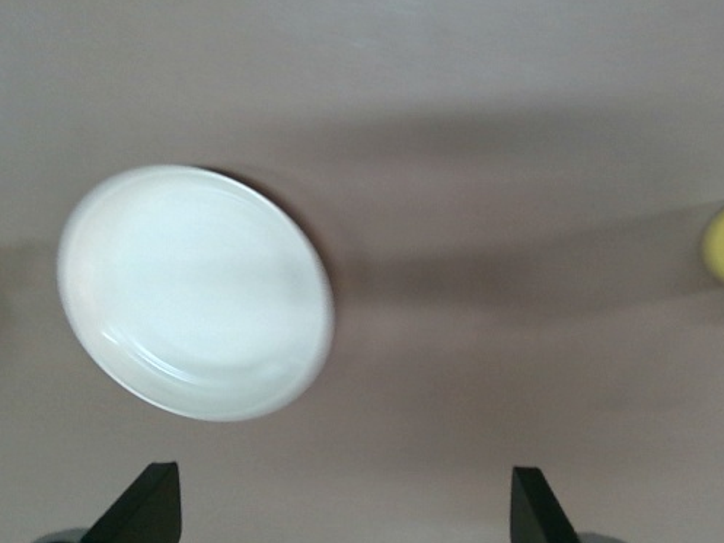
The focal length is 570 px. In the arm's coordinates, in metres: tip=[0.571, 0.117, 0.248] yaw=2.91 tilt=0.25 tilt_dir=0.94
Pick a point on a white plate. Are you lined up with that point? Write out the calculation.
White plate: at (198, 299)
Where the gripper would land: (403, 237)
Error right in the picture ≈ -0.156 m
Error up in the picture ≈ -0.049 m
Picture right, in the arm's axes = (cos(yaw), sin(yaw)) = (cos(2.91), sin(2.91)) = (-0.973, 0.230)
Picture up, in the arm's axes = (-sin(yaw), cos(yaw)) = (-0.230, -0.973)
Move = error right * picture right + error up * picture up = -0.156 * (-0.973, 0.230) + (-0.049) * (-0.230, -0.973) = (0.163, 0.012) m
New position = tip + move = (0.571, 0.117) + (0.163, 0.012) = (0.734, 0.129) m
Distance to move = sqrt(0.163^2 + 0.012^2) = 0.163 m
Lined up (within 0.02 m)? 0.163 >= 0.02, so no
